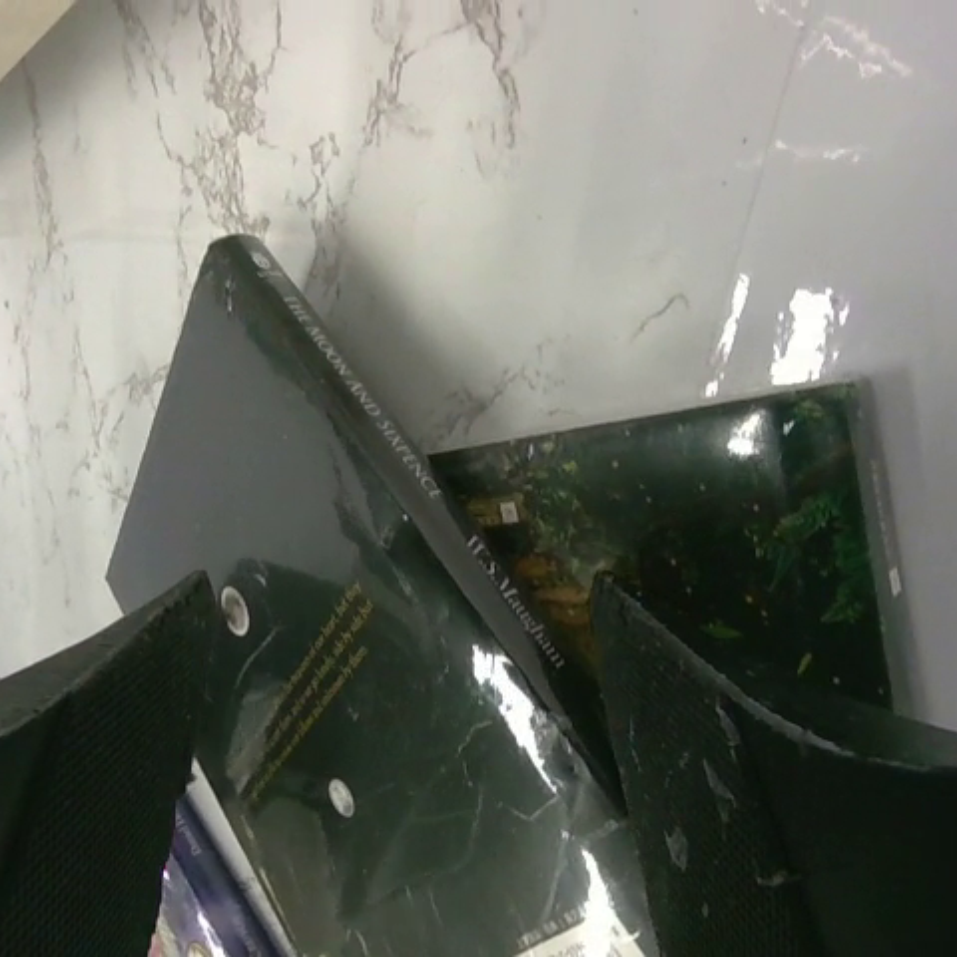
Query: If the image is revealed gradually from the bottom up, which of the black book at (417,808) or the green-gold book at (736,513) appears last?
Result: the green-gold book
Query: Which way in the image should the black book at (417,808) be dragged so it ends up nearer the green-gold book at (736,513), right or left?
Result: right
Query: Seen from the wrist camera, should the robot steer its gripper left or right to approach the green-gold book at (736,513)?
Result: right
